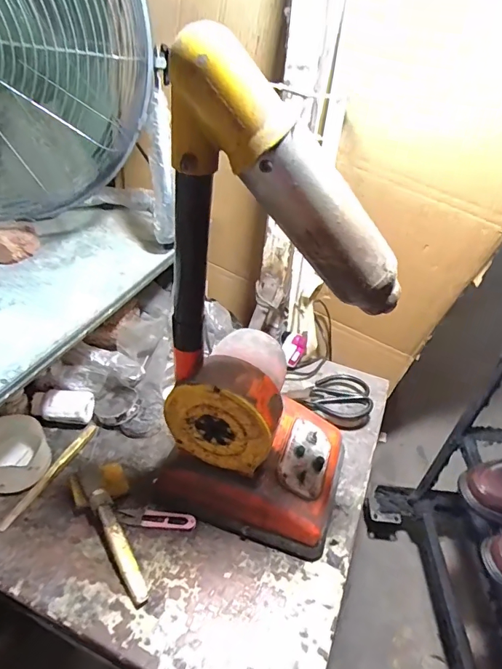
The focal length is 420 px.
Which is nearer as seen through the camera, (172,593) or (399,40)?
(172,593)

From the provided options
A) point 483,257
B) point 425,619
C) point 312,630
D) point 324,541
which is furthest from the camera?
point 425,619

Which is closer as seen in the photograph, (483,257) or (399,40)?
(399,40)

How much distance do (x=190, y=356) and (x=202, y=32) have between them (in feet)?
0.957

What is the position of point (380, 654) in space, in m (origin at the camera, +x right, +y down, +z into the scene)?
(0.235, 0.584, 0.774)

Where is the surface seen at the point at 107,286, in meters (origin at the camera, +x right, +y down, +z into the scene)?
(-0.215, -0.072, 0.634)

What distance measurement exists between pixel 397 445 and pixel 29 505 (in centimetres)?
90.4

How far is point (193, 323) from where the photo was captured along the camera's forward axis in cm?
44.2

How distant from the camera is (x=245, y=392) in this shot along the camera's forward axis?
0.455m

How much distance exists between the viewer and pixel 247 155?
312 mm

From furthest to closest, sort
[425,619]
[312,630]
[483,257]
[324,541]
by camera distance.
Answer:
[425,619], [483,257], [324,541], [312,630]

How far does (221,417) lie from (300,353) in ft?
1.098

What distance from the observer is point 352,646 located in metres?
0.777

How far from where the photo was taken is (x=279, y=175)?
315mm

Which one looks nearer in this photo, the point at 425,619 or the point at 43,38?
the point at 43,38

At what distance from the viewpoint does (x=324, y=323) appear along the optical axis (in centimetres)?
87.4

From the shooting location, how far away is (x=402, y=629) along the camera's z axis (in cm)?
81.6

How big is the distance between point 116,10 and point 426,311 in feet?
2.174

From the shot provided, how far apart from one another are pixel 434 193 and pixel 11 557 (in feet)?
2.491

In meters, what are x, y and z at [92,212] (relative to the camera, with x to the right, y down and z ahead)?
(-0.315, -0.243, 0.844)

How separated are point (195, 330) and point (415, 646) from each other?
2.553 ft

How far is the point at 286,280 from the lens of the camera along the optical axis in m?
0.743

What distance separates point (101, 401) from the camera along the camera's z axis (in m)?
0.700
